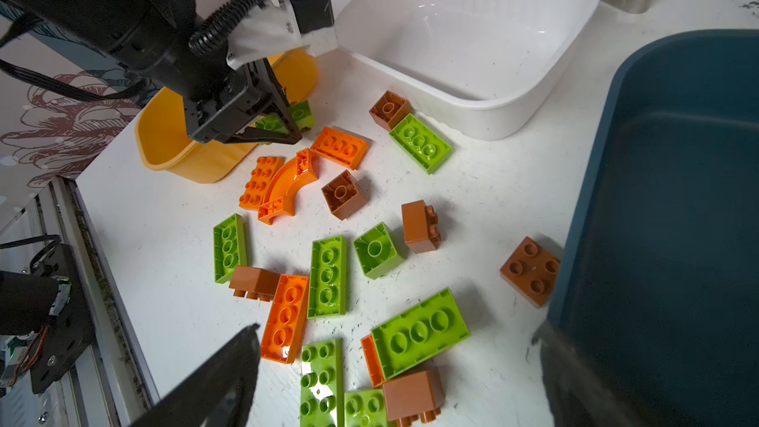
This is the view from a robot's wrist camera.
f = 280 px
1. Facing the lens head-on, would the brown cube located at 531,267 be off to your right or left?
Left.
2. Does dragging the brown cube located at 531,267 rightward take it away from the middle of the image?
Yes.
